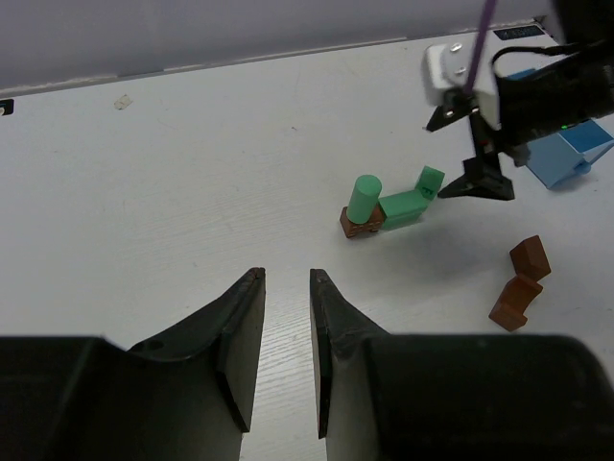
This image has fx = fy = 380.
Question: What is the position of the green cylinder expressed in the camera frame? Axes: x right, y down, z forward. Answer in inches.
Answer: (2.9, -2.0, 16.1)

